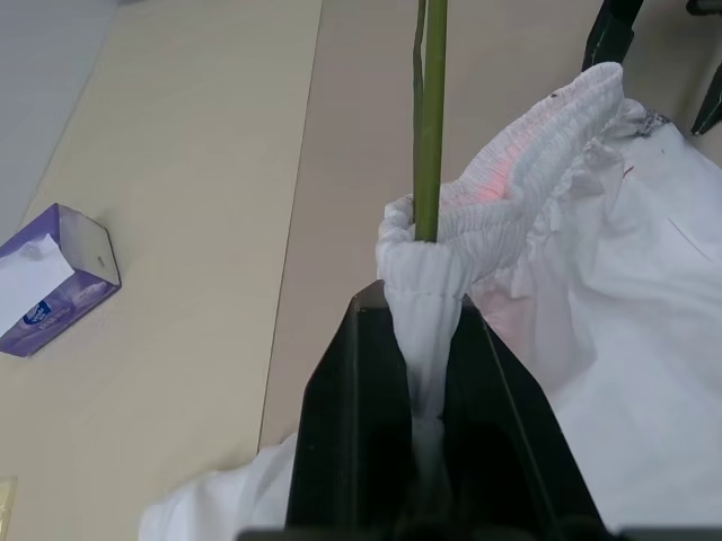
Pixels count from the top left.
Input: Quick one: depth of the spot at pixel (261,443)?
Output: Estimated at 11.4 in.
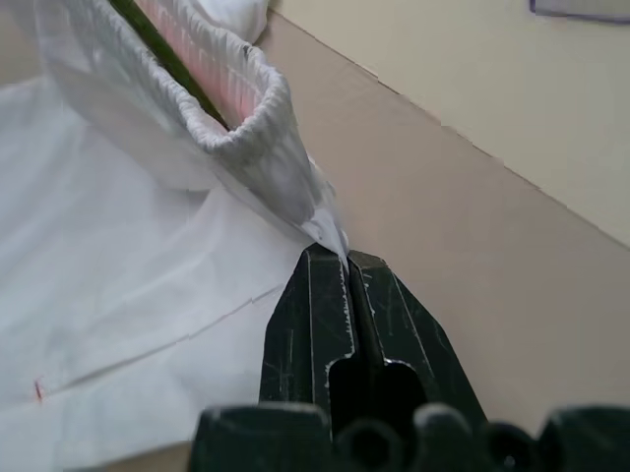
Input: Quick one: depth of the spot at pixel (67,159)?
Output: Estimated at 9.2 in.
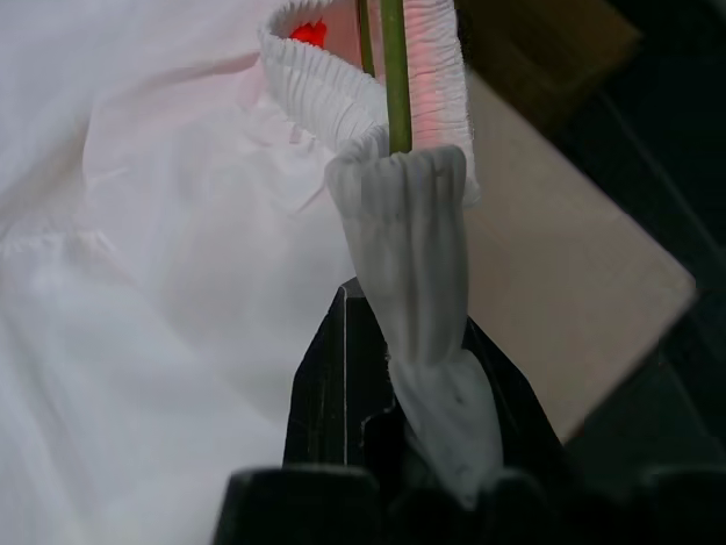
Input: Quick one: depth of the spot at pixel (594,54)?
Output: Estimated at 35.2 in.
